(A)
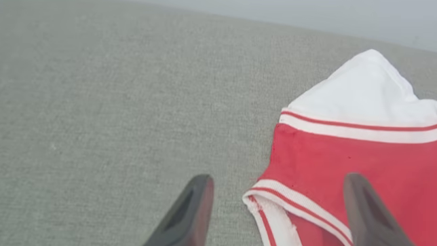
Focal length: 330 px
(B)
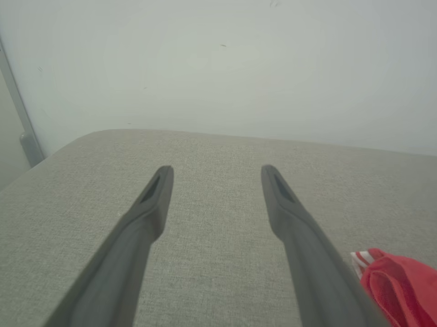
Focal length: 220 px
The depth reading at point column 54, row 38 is 579 millimetres.
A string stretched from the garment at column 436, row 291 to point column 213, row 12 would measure 592 millimetres.
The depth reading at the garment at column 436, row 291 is 174 millimetres.
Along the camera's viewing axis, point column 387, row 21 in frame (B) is 462 millimetres out.
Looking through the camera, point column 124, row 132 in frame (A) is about 276 millimetres away.
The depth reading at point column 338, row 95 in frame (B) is 560 millimetres.
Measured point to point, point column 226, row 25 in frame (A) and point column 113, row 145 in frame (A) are 227 millimetres apart.
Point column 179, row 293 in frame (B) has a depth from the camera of 195 millimetres.
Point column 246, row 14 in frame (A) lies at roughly 619 millimetres from the camera.
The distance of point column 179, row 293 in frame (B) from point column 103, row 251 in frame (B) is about 155 millimetres.
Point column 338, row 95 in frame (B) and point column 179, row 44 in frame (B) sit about 424 millimetres from each other.
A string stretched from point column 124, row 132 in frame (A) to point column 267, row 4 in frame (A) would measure 421 millimetres.
